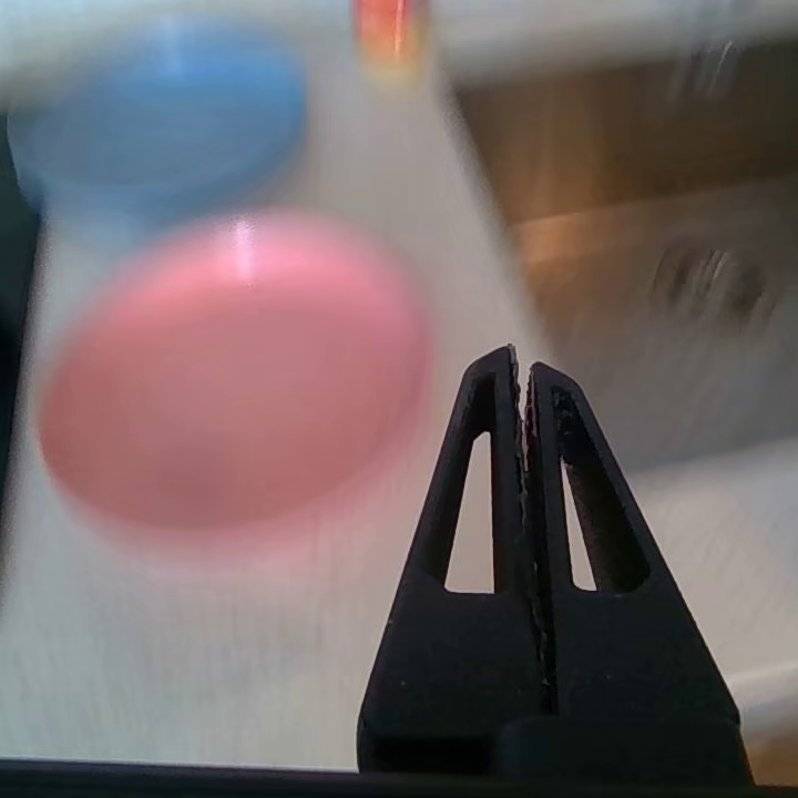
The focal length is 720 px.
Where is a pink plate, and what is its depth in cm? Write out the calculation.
Pixel: (237, 378)
Endpoints: (38, 437), (422, 309)
Span in the image = √((422 − 38)² + (437 − 309)²) = 405 px
Actual span ≈ 20.7 cm
Distance = focal length × actual span / span in the image = 720 × 20.7 / 405 = 36.8 cm
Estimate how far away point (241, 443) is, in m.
0.38
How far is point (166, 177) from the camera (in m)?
0.50
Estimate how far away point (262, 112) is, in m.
0.52
